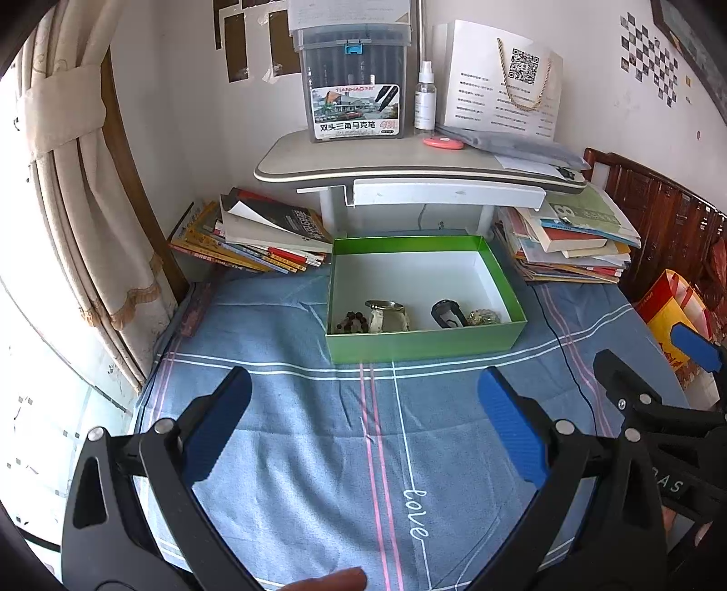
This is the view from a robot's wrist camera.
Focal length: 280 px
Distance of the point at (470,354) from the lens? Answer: ~38.9 cm.
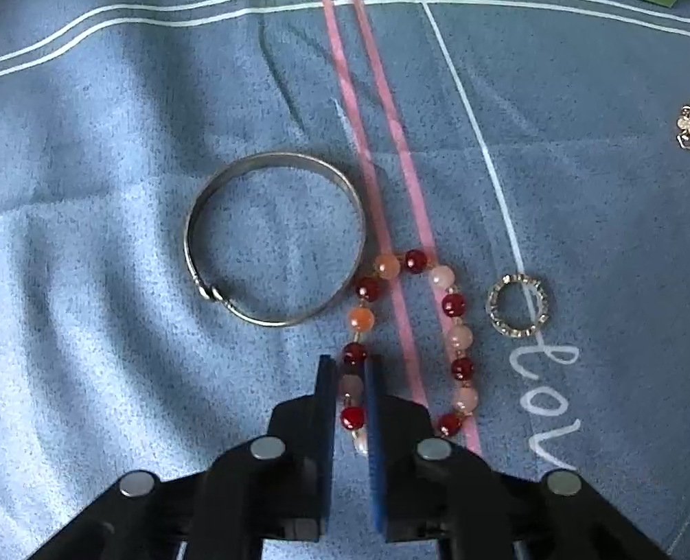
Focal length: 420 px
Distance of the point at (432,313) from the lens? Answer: ~13.5 cm.
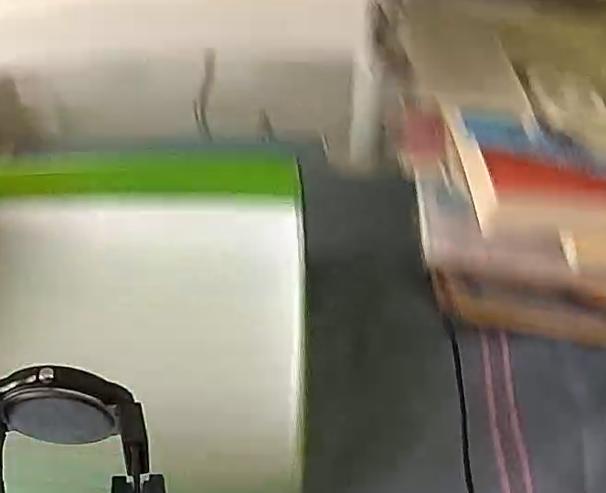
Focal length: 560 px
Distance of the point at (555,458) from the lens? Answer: ~29.1 cm.
